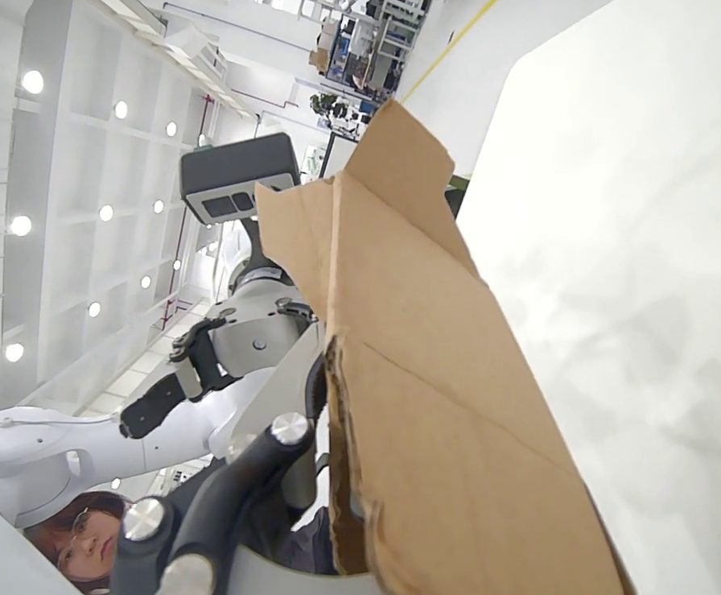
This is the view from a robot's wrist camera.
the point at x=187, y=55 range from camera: 5.08 m
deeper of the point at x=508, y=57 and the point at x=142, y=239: The point at x=142, y=239
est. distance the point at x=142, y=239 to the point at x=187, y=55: 2.84 m
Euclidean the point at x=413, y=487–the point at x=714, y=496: 0.23 m
